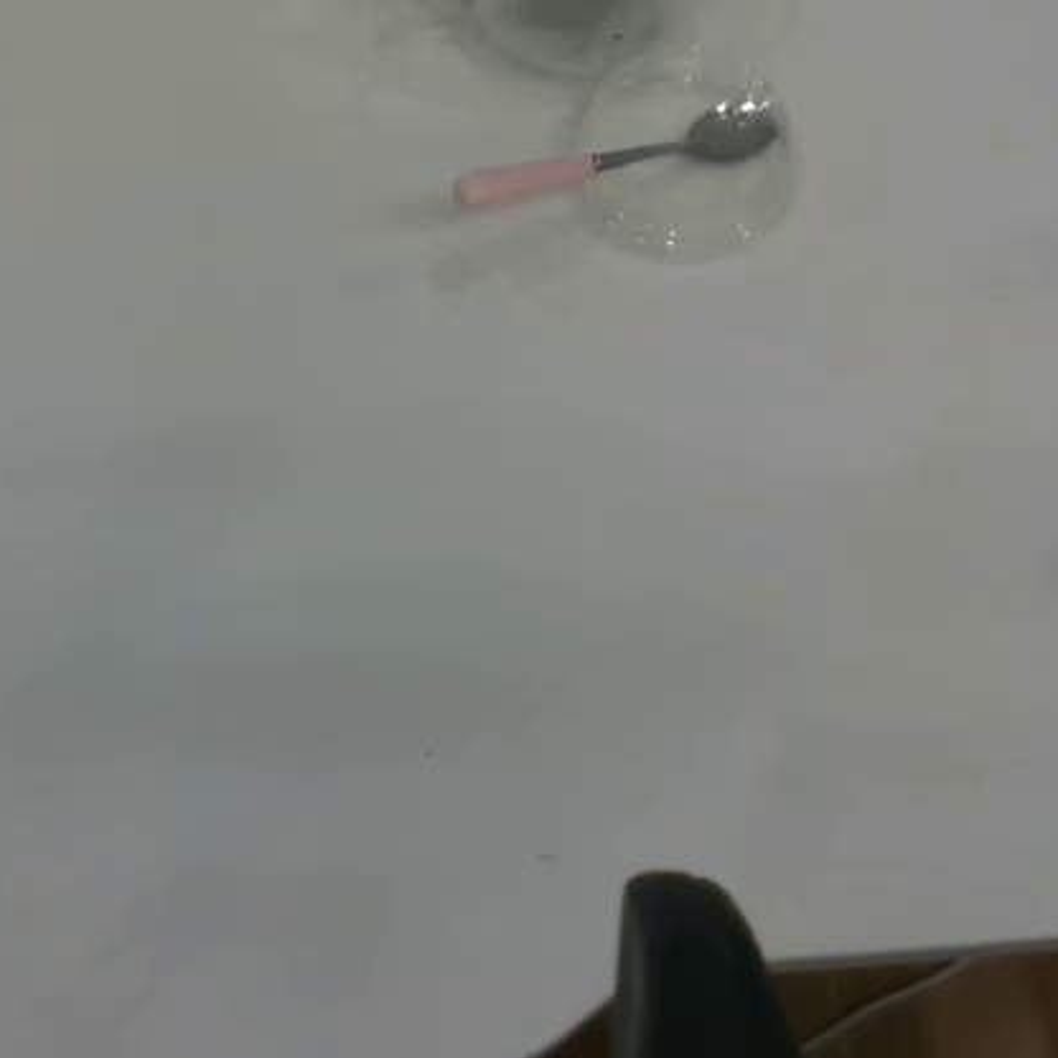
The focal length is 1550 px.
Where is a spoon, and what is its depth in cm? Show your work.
Position in the image: (736, 128)
Edge pixels: (464, 206), (775, 118)
Size in pixels = √((775 − 464)² + (206 − 118)²) = 323 px
True size ≈ 12.6 cm
Depth = focal length × true size / size in pixels = 1550 × 12.6 / 323 = 60.5 cm
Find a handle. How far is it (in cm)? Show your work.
Position in the image: (504, 184)
Edge pixels: (455, 193), (594, 173)
Size in pixels = √((594 − 455)² + (193 − 173)²) = 140 px
True size ≈ 5.2 cm
Depth = focal length × true size / size in pixels = 1550 × 5.2 / 140 = 57.6 cm
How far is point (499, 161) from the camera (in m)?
0.588
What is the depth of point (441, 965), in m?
0.464
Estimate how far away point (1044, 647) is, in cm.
50.9
